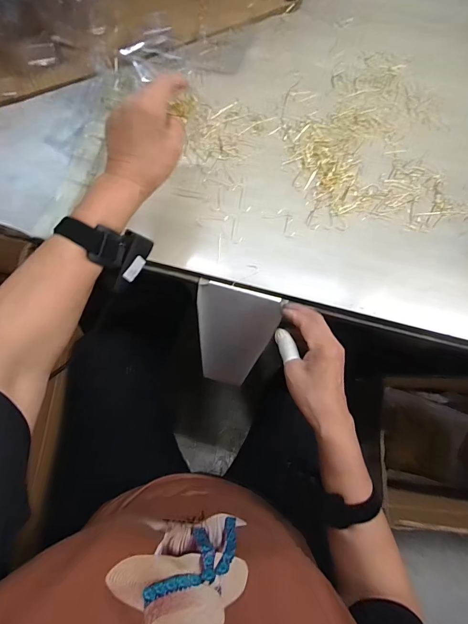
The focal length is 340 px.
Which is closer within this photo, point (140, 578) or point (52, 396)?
point (140, 578)

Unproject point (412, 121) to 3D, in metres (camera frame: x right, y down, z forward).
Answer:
(0.262, -0.279, 0.501)

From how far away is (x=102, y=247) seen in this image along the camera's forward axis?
0.323 meters

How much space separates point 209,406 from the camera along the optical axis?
1078mm

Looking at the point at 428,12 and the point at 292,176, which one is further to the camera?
the point at 428,12

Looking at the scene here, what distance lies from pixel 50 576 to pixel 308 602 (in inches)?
7.43

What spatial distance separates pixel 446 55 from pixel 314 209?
35.4 cm

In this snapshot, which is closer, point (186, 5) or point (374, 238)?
point (374, 238)

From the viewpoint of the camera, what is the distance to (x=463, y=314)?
1.390ft

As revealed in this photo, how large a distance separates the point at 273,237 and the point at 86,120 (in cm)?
31.2

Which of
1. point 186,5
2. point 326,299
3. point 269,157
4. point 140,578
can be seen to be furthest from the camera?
point 186,5

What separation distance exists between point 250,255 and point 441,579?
1.268m

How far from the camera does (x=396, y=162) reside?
0.484 meters

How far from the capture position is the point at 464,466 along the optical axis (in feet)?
3.562

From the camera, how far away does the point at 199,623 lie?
237 millimetres

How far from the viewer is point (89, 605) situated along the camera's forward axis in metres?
0.222

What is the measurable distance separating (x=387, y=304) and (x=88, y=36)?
572 mm

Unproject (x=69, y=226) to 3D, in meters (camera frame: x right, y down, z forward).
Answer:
(-0.156, -0.081, 0.324)

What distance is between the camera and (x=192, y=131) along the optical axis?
0.491 m

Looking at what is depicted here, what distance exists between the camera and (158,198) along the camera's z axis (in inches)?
17.98

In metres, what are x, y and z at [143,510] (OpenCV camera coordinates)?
(-0.123, 0.270, 0.466)

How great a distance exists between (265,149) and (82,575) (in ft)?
1.664

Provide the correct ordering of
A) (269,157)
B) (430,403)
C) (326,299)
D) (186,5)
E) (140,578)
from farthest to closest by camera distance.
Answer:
1. (430,403)
2. (186,5)
3. (269,157)
4. (326,299)
5. (140,578)
